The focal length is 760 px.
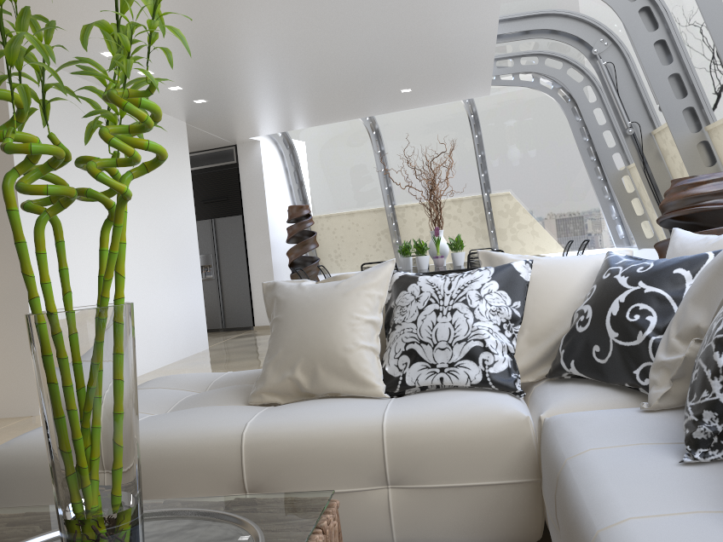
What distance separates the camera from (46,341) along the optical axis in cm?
139

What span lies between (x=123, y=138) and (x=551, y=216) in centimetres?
1043

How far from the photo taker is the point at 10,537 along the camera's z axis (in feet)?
5.72

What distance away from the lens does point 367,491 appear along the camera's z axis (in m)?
2.36

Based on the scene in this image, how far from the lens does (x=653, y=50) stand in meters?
6.10

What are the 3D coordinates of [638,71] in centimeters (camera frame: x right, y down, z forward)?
(270, -195, 737)

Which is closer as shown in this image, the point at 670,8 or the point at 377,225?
the point at 670,8

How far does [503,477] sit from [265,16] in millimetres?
4525

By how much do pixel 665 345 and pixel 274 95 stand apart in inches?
278

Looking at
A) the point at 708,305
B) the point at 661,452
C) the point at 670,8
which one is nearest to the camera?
the point at 661,452

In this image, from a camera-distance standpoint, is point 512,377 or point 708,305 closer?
point 708,305

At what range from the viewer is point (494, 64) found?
366 inches

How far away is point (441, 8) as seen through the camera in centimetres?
604

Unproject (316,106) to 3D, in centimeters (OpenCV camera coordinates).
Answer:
(-56, -206, 946)

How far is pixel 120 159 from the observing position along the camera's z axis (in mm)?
1372

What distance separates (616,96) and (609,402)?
590cm

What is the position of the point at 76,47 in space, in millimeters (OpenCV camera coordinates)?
(-2314, -1816, 6089)

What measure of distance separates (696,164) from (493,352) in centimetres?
431

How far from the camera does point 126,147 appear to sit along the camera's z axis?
1309 mm

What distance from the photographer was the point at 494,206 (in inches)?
452

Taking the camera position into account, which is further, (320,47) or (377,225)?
(377,225)

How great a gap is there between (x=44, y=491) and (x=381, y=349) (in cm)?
130

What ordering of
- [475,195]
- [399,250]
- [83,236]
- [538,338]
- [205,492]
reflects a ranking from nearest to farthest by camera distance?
[205,492], [538,338], [83,236], [399,250], [475,195]
